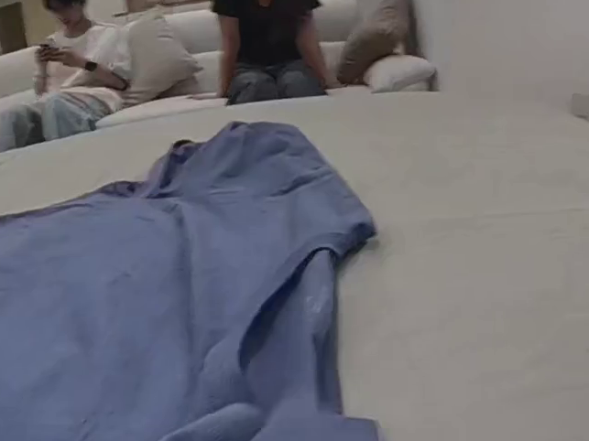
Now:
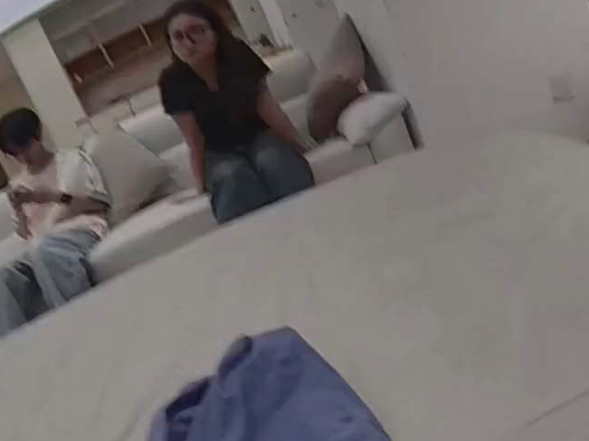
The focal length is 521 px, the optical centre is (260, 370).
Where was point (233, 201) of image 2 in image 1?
[250, 97]
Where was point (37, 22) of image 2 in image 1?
out of view
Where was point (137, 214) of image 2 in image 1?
[153, 101]
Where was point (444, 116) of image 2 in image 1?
[464, 84]
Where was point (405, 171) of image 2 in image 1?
[416, 99]
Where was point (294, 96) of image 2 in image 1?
[333, 39]
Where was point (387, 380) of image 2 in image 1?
[361, 180]
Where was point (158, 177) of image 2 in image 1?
[184, 73]
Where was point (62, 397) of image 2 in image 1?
[65, 171]
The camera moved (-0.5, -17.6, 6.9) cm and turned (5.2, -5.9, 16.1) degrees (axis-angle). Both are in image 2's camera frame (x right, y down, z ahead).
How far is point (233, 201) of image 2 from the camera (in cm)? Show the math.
In image 1: (250, 97)
Lens distortion: too large to triangulate
Estimated depth ≈ 171.6 cm
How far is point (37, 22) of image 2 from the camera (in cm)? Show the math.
In image 1: out of view, so can't triangulate
Estimated depth ≈ 433.6 cm
